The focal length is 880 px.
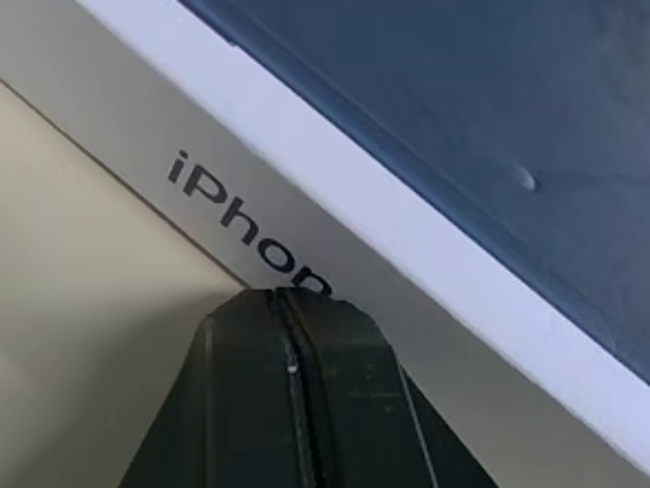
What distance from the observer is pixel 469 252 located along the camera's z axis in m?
0.091

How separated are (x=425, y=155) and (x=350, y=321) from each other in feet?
0.070

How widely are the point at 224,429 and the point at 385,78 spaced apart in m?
0.046

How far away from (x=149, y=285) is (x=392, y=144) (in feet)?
0.108

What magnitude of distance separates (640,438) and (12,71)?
0.264 ft

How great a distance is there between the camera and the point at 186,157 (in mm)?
96

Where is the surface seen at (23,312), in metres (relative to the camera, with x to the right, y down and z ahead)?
(-0.034, 0.008, 0.095)

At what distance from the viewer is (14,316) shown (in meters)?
0.094

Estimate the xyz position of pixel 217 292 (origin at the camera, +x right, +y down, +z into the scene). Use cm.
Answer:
(-1.3, 0.6, 10.6)

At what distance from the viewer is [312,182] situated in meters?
0.090

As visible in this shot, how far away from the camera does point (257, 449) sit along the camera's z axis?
0.214ft

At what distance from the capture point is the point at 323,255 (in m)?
0.094

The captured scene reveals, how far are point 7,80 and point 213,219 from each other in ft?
0.106

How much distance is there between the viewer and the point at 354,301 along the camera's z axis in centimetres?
9.4

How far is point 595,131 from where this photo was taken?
0.337 ft

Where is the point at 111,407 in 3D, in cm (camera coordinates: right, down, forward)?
(-2.4, 1.8, 9.4)

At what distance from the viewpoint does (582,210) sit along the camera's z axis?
9.7cm

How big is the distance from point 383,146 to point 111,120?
0.031 meters
